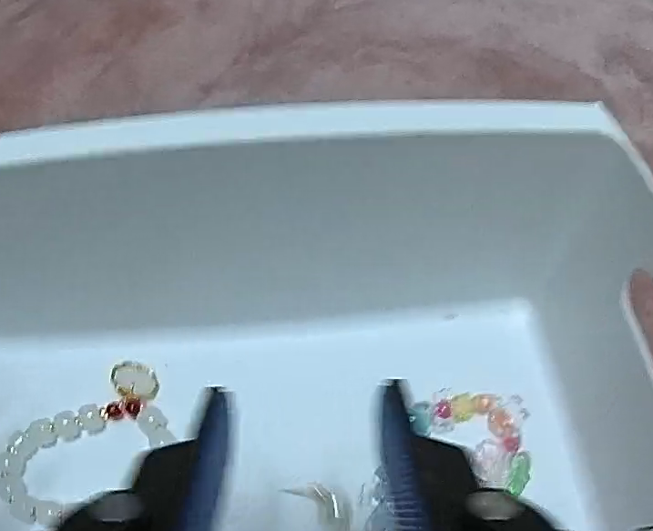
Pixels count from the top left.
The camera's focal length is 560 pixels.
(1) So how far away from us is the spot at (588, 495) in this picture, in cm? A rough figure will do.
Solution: Approximately 18 centimeters.
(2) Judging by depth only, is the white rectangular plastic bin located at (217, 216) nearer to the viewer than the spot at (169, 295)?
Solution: Yes
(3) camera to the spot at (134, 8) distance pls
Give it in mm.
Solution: Approximately 324 millimeters.
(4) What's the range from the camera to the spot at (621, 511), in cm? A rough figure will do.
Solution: The depth is 17 centimeters.
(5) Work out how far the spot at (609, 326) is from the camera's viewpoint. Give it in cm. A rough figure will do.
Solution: I'd say 18 centimeters.
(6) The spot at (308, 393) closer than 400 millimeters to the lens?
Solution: Yes
